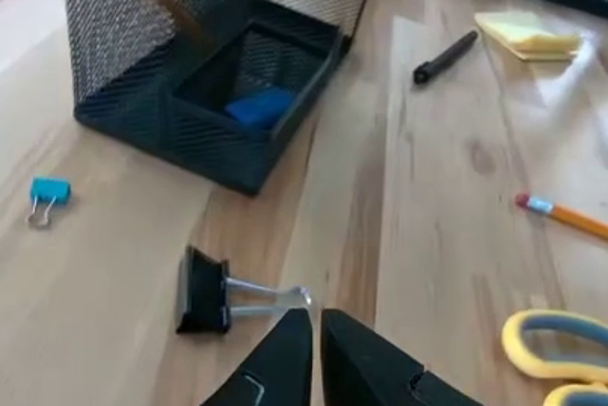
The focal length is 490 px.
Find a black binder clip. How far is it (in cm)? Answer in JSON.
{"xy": [204, 311], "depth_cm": 19.4}
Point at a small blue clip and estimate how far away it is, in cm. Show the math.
Location: (50, 192)
Opposite edges: (45, 226), (52, 178)
Apparent size = √((52 - 45)² + (226 - 178)²) = 49 px
Actual size ≈ 2.3 cm
Distance = focal length · actual size / apparent size = 490 · 2.3 / 49 = 23.0 cm
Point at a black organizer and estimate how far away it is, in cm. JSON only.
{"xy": [294, 26], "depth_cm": 34.0}
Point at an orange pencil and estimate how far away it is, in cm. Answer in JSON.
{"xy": [539, 206], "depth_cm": 30.1}
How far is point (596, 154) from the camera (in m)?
0.36
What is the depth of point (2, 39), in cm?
29.6
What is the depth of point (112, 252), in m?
0.21
